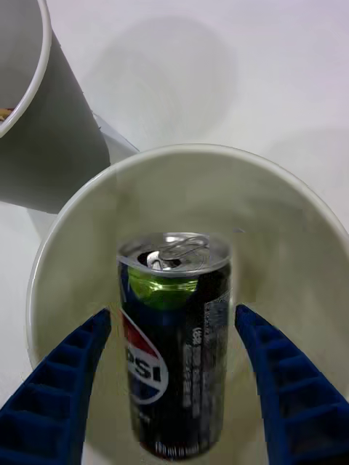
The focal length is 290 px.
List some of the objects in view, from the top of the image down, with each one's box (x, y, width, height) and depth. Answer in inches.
- white bucket: [0, 0, 110, 213]; 10.7 in
- white bucket: [27, 145, 322, 320]; 9.6 in

